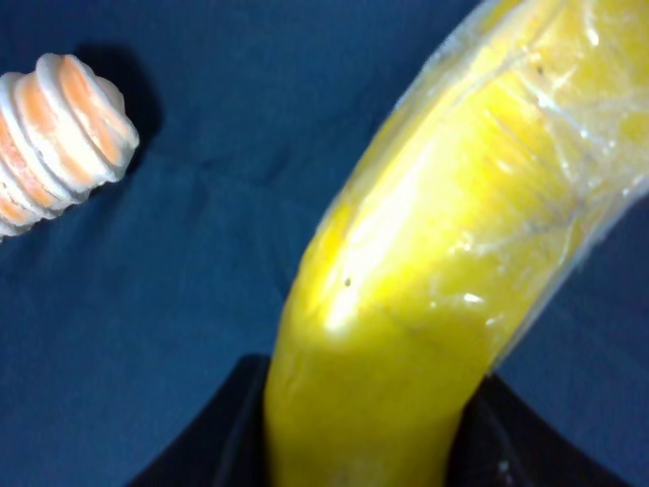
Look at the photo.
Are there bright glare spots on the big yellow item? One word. Yes
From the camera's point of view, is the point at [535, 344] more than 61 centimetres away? No.
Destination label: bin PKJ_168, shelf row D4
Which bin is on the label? Bin PKJ_168
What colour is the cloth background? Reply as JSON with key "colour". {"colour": "dark blue"}
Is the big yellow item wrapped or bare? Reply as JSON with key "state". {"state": "wrapped"}
